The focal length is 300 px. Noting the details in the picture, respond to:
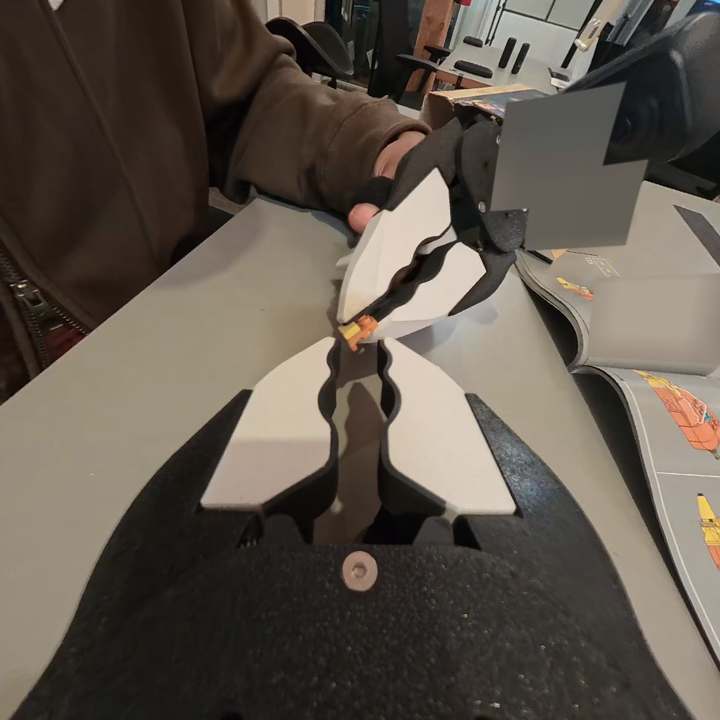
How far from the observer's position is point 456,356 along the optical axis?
0.235 meters

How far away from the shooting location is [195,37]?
22.8cm

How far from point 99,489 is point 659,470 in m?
0.311

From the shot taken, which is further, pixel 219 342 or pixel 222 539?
pixel 219 342

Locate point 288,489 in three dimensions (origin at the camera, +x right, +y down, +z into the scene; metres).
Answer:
(-0.016, 0.028, 0.066)

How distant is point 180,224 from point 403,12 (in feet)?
7.787

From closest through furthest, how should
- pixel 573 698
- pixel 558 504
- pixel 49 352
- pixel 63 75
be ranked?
pixel 573 698 → pixel 558 504 → pixel 63 75 → pixel 49 352

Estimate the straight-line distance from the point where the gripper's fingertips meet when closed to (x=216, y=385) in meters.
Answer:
0.102

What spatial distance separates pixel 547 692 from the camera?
0.039 meters

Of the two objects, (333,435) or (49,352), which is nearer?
(333,435)

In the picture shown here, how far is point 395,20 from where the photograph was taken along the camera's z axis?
64.44 inches

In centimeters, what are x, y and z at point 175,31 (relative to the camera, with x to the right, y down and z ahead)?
(-12.5, -22.3, 20.5)

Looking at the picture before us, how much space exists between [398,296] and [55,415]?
194 mm

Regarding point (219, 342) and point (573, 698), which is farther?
point (219, 342)

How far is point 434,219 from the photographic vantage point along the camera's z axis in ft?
0.515

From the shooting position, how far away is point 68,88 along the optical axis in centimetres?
16.4

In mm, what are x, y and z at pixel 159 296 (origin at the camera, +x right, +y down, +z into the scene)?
(-146, -46, 221)

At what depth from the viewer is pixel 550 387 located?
0.233 metres

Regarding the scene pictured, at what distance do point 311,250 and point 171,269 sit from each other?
0.117 metres

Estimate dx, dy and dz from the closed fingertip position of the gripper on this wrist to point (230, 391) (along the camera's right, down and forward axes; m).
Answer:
(-0.080, 0.028, 0.042)

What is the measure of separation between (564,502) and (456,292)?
0.408 ft

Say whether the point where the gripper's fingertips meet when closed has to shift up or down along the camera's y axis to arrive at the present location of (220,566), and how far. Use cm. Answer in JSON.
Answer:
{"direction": "down", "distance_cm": 4.2}

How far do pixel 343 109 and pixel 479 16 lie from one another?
616.3 cm

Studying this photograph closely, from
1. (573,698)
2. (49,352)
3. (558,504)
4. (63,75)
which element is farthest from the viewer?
(49,352)

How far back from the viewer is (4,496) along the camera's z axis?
0.452ft

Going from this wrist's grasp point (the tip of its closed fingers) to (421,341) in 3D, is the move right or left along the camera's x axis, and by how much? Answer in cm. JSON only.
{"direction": "right", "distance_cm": 4.9}

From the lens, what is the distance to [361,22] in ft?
11.245
